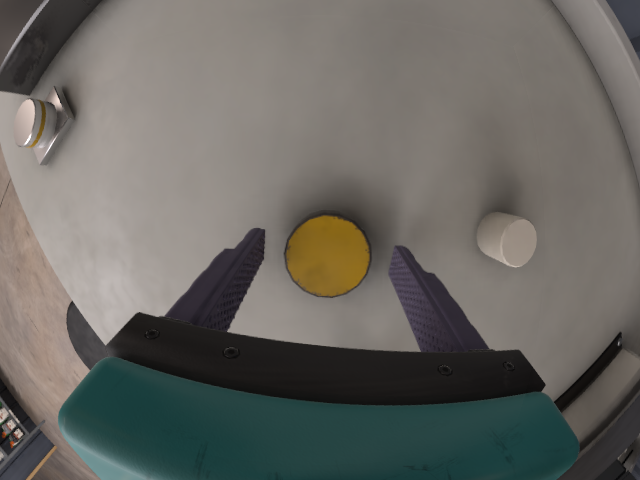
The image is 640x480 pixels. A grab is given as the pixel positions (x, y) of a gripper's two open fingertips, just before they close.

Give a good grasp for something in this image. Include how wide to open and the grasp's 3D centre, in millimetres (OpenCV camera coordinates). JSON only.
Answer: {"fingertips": [[488, 268], [508, 202]], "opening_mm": 61, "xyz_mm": [155, -4, 214]}

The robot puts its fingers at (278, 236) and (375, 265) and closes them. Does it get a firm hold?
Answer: Yes

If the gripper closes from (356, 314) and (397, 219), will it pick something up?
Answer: No

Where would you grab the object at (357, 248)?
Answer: [[273, 254], [381, 246]]

